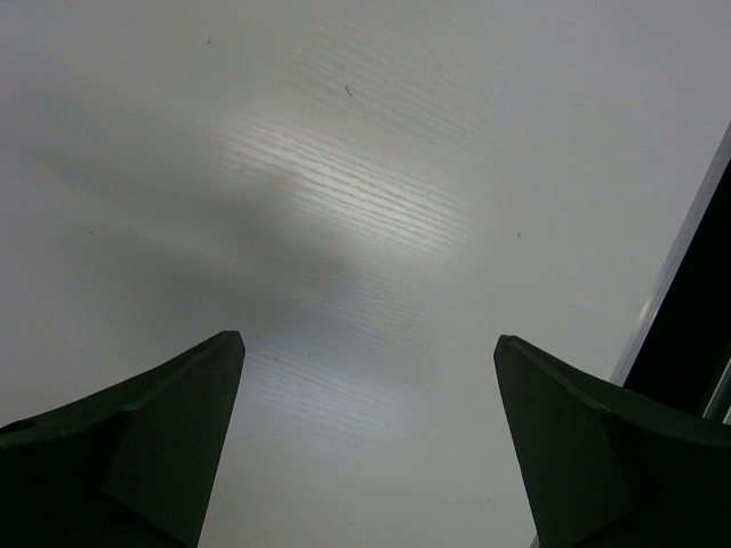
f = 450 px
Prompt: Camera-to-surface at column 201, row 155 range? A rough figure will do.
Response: 24 centimeters

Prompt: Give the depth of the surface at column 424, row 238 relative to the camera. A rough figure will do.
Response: 27 centimeters

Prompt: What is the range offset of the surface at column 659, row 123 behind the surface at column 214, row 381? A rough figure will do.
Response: 17 centimeters

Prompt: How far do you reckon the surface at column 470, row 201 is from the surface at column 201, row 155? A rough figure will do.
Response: 16 centimeters

